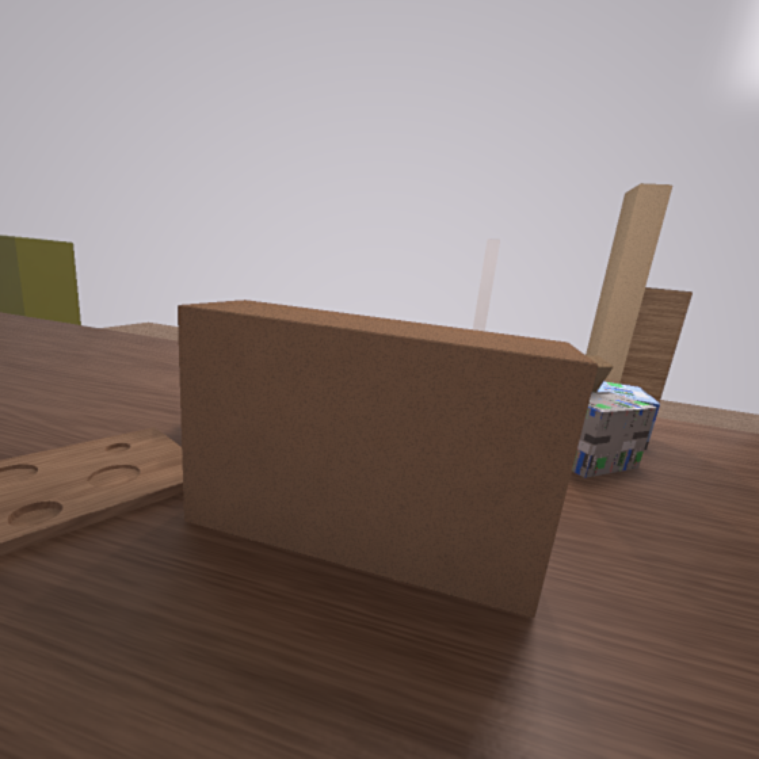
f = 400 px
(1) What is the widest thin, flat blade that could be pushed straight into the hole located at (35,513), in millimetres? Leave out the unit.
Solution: 28
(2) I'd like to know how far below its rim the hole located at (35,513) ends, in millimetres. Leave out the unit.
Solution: 6
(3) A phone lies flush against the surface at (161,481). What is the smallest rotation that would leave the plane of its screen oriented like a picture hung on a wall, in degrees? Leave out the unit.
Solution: 88
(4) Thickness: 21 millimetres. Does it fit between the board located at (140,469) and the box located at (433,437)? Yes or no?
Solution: No.
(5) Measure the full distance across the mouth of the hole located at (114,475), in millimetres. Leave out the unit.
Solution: 34
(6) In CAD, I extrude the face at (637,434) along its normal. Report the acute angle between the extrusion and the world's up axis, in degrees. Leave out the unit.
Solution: 90
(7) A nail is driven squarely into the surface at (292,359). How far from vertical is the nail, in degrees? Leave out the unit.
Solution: 90
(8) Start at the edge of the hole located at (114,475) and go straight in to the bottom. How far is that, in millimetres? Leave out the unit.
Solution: 3
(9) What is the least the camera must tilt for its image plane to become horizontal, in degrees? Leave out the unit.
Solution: 75
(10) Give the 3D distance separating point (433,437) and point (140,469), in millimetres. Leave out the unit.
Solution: 247
